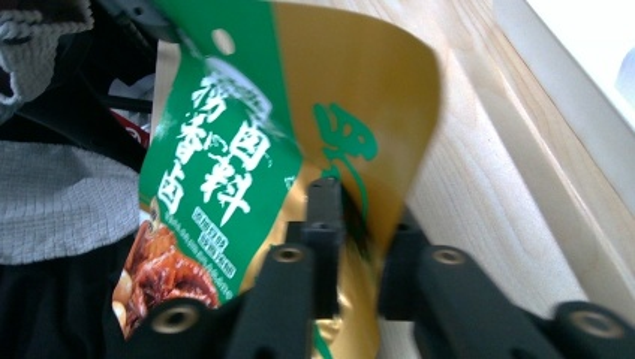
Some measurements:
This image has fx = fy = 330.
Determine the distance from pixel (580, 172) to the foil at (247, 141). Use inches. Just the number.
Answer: 5.9
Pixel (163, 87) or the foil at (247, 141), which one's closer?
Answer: foil at (247, 141)
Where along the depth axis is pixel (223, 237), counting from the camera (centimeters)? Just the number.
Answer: 14.6
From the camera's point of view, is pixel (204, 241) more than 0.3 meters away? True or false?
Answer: False.
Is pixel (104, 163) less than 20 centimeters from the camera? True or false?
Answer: False.
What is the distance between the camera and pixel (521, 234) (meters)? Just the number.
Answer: 0.146
